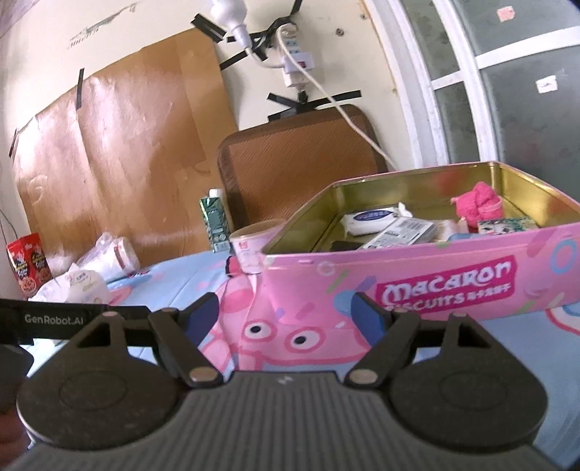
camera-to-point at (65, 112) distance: 50.4 centimetres.
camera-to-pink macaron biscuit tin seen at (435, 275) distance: 15.6 centimetres.
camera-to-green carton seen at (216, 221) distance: 54.0 centimetres.
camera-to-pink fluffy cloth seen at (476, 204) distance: 26.3 centimetres.
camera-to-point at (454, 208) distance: 35.8 centimetres.
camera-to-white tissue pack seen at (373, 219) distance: 37.5 centimetres.
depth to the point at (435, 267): 15.4 centimetres.
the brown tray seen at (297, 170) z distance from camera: 56.8 centimetres.
